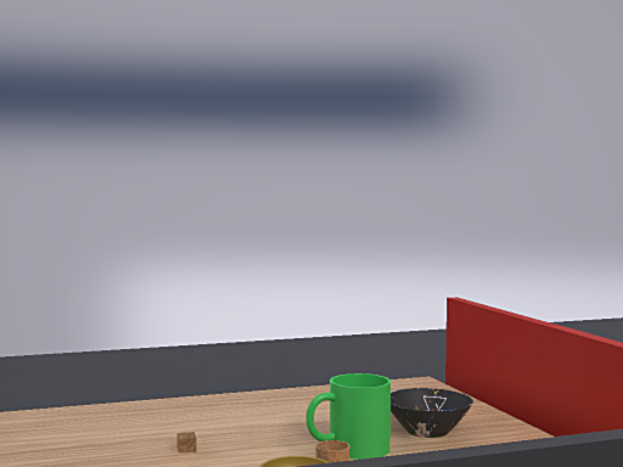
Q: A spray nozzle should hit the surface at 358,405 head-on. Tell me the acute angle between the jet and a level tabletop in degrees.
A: 0°
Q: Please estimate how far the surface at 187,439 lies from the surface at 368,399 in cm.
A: 23.1 centimeters
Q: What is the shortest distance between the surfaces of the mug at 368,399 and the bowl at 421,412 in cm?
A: 2.4 centimeters
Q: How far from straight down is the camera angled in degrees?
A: 86°
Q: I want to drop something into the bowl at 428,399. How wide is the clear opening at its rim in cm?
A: 11.6 centimeters
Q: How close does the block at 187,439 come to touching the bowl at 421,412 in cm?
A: 25.5 centimeters
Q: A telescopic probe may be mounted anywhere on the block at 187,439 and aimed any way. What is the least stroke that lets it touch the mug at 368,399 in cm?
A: 14.0 centimeters
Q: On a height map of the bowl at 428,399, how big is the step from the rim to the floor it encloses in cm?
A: 4.2 centimeters
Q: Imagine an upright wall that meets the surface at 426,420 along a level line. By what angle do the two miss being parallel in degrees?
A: 34°
